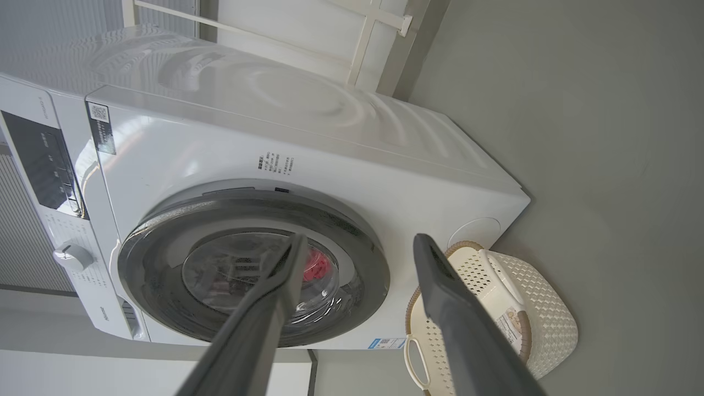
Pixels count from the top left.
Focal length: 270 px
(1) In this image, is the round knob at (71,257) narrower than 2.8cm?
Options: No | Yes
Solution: No
